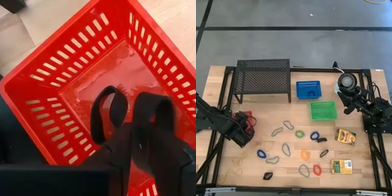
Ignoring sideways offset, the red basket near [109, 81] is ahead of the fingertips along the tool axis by seven centimetres.
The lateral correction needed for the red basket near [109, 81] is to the left.
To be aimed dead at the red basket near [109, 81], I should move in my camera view up.
